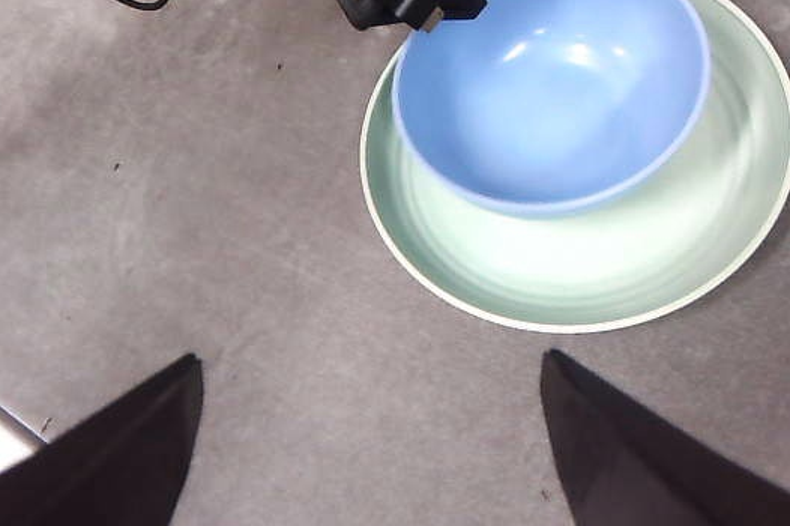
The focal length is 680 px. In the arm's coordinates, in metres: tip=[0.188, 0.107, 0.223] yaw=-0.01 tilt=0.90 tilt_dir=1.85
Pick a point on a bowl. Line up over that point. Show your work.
Bowl: pixel (556, 78)
Where the gripper would land: (526, 485)
Offset right in the picture ≈ 0.037 m
Offset up in the picture ≈ 0.200 m
Picture right, in the arm's axes = (cos(yaw), sin(yaw)) = (cos(-0.01), sin(-0.01)) = (1.000, -0.010)
Picture up, in the arm's axes = (-sin(yaw), cos(yaw)) = (0.010, 1.000)
Move = offset right × picture right + offset up × picture up = 0.037 × (1.000, -0.010) + 0.200 × (0.010, 1.000) = (0.039, 0.200) m
Target = tip + move = (0.188, 0.107) + (0.039, 0.200) = (0.227, 0.307) m
Length of the move = √(0.039² + 0.200²) = 0.204 m
Lined up before the move (within 0.02 m)? 0.204 ≥ 0.02, so no
